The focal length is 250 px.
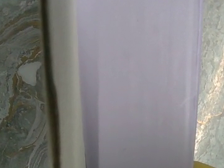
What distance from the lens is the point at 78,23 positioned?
65 millimetres

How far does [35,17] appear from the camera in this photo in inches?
8.28

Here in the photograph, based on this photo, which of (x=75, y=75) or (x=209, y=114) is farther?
(x=209, y=114)

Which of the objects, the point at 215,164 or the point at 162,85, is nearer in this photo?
the point at 162,85

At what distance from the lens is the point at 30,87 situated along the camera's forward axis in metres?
0.219

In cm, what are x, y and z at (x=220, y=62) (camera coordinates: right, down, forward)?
(9.8, -1.9, 21.4)

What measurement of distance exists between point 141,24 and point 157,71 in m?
0.014

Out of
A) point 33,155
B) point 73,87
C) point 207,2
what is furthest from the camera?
point 33,155

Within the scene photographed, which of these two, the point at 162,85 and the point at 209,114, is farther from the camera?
the point at 209,114

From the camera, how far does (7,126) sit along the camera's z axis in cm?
22.4

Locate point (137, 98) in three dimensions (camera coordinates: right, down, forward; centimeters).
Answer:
(0.7, 0.4, 6.8)

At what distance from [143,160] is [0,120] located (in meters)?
0.186

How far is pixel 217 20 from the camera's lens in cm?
20.9

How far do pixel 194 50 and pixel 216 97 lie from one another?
169mm

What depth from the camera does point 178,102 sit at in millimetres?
70

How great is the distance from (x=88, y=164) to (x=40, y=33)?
0.544 ft

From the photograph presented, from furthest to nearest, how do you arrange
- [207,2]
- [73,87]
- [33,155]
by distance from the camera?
1. [33,155]
2. [207,2]
3. [73,87]

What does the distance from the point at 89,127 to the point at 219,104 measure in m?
0.185

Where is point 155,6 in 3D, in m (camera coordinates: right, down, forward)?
(0.012, -0.021, 0.066)

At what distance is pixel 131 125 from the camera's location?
6.9 centimetres

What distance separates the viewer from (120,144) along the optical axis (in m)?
0.070

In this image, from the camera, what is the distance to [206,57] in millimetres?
214

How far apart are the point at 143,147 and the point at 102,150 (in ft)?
0.039
